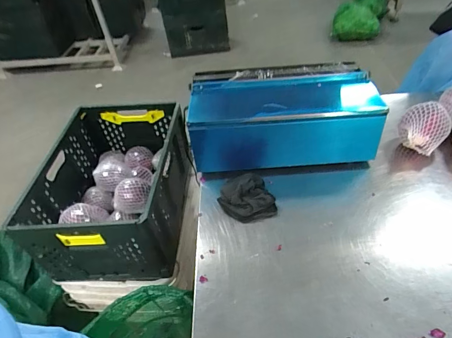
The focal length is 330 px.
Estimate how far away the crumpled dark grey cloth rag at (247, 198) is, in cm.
82.1
